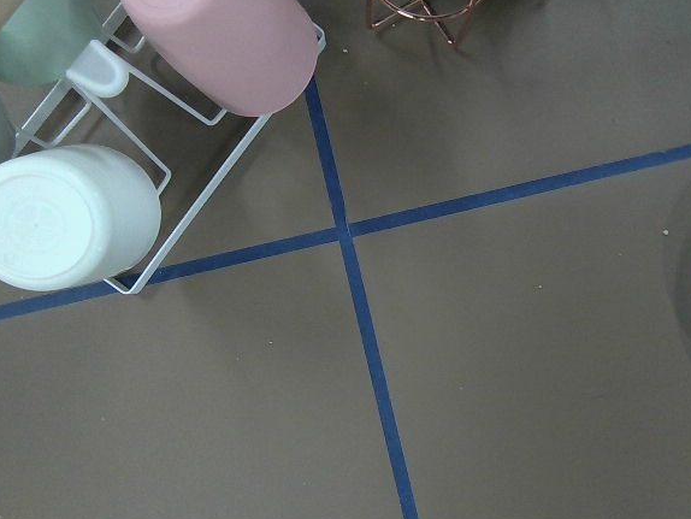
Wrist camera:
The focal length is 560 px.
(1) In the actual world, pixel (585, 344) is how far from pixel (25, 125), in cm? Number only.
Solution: 44.0
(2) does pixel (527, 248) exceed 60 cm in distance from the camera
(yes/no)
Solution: no
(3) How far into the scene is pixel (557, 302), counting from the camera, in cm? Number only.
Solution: 40.2
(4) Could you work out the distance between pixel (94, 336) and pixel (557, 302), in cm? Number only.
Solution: 33.9
